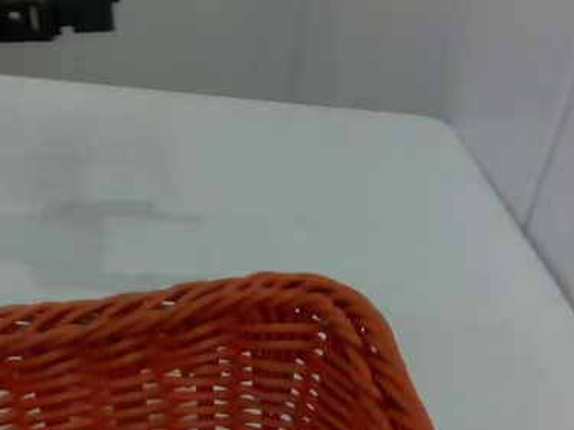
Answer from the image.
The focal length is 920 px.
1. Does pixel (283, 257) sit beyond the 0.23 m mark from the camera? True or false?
true
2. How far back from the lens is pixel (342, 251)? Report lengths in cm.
54.4
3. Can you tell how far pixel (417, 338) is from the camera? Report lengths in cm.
47.8
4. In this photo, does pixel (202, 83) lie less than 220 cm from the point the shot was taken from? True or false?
true
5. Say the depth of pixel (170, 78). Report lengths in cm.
91.4
